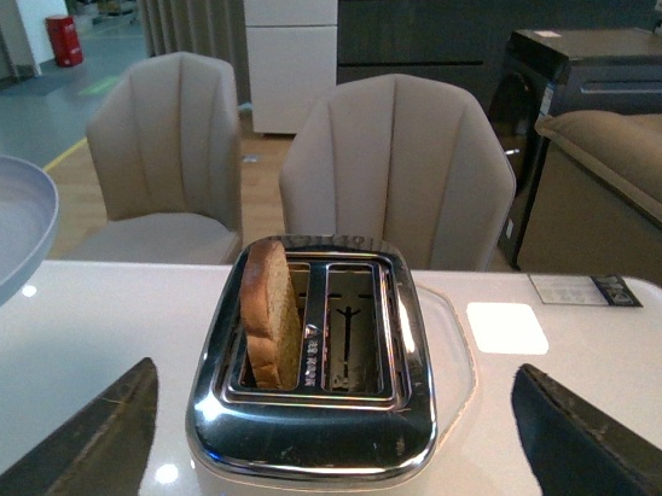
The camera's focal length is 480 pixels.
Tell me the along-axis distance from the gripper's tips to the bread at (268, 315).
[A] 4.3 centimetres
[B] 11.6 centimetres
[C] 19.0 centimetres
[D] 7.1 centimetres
C
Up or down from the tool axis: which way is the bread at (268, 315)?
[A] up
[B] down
B
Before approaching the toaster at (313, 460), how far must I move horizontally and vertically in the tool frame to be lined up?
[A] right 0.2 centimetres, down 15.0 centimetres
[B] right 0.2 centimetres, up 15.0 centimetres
A
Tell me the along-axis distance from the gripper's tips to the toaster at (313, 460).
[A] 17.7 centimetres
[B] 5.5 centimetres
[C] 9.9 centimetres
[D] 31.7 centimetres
C
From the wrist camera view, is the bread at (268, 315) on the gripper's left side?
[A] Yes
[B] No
A
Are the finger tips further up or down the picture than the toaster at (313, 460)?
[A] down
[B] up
B
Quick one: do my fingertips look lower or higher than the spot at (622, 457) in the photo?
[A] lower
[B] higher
B
